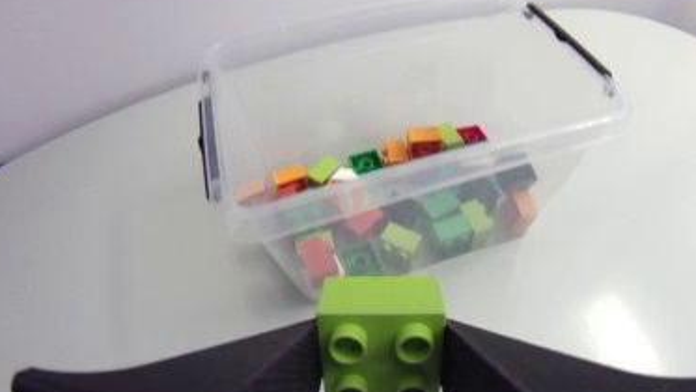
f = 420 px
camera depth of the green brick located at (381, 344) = 97 millimeters.
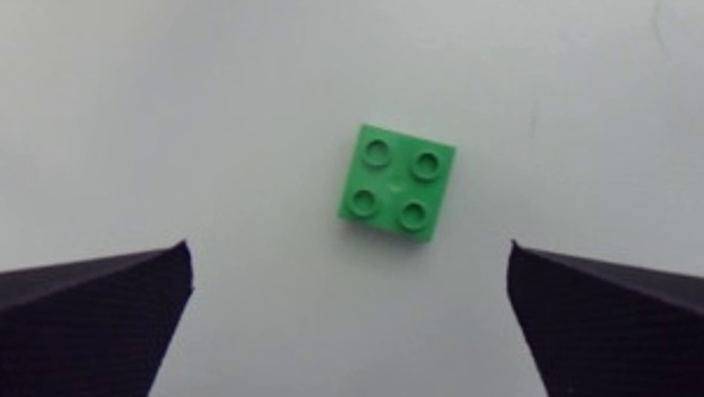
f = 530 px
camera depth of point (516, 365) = 184 millimeters.
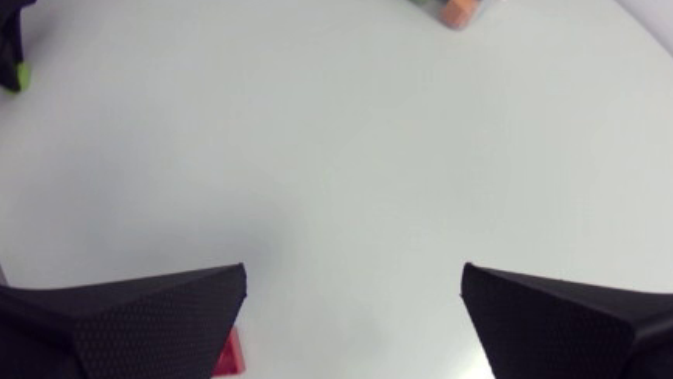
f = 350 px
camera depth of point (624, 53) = 355 millimeters.
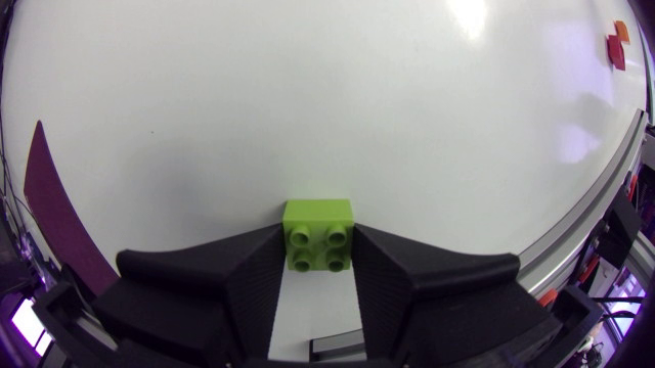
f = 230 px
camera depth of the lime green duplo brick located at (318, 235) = 99 millimeters.
